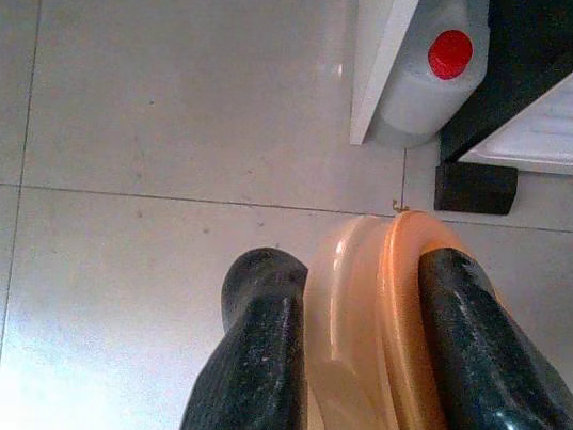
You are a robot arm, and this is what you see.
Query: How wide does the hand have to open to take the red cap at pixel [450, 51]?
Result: 4.2 cm
